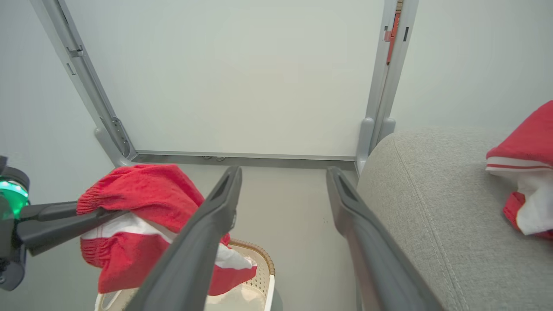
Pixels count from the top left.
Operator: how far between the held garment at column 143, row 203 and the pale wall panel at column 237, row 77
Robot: 571 mm.
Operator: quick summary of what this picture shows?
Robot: A gripper's open jaws are in the foreground while another gripper at left holds a red and white garment over a cream basket, with a similar cloth on a grey upholstered surface at right.
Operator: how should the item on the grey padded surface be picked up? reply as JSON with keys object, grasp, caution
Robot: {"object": "red and white cloth item", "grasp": "pinch a raised fold of the fabric between the fingertips", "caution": "it's soft and loose, so lift gently and avoid pinching the upholstery underneath"}
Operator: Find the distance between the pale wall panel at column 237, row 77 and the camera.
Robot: 684 mm.
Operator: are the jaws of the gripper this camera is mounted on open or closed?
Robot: They're open, with nothing between them.
